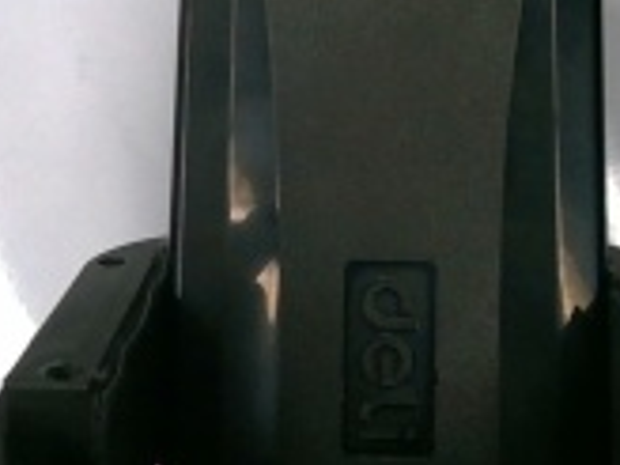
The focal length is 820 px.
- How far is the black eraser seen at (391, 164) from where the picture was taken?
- About 0.079 meters.
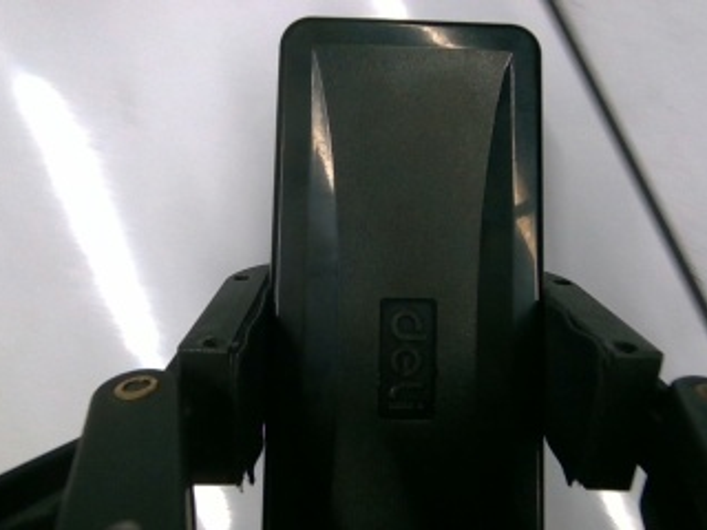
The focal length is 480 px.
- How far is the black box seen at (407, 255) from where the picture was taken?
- About 0.076 meters.
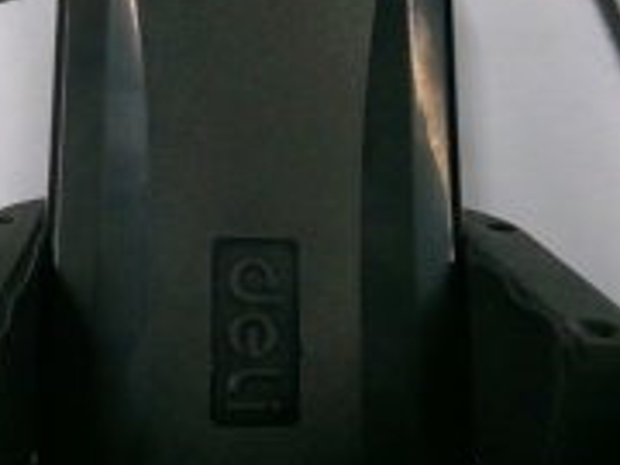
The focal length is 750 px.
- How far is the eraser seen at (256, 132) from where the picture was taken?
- About 0.080 meters.
